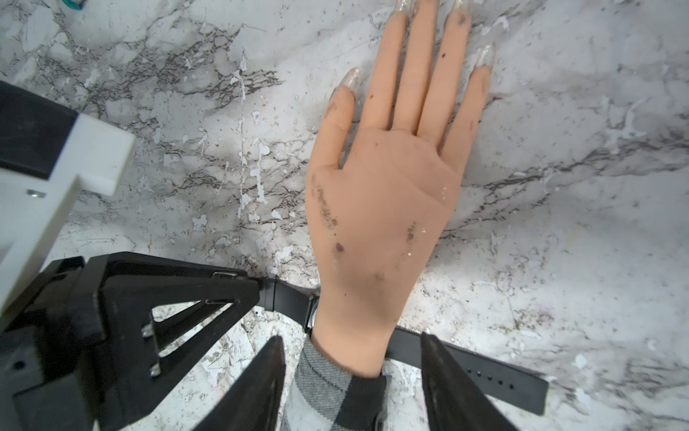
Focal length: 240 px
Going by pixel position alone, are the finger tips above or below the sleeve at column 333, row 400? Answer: above
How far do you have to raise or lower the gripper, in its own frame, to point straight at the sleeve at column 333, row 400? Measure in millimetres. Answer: 49 mm down
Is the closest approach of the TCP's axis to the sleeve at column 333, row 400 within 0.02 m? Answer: nope
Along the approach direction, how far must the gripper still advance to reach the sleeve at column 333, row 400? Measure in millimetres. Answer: 10 mm
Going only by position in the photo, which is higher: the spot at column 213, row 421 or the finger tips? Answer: the finger tips
